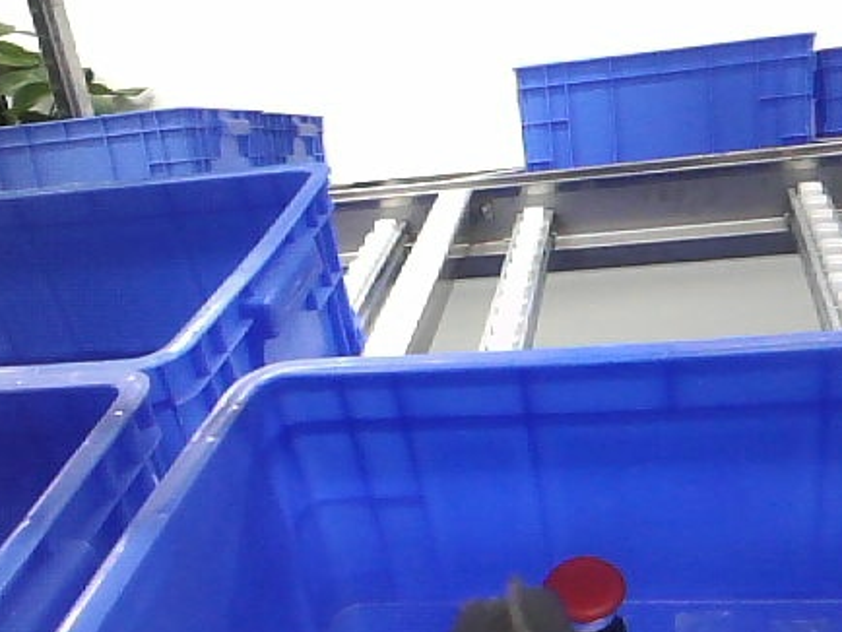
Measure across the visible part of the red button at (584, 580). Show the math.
Actual span ≈ 3.4 cm
Endpoints: (568, 560), (611, 615)
Apparent span = √((611 - 568)² + (615 - 560)²) = 70 px
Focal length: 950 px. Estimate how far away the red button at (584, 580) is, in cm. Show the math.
Depth = focal length × actual span / apparent span = 950 × 3.4 / 70 = 46.1 cm
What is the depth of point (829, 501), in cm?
47.4
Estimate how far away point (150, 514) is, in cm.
39.4
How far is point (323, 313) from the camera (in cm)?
74.2
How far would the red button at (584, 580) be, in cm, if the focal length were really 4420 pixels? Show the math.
Depth = focal length × actual span / apparent span = 4420 × 3.4 / 70 = 214.7 cm
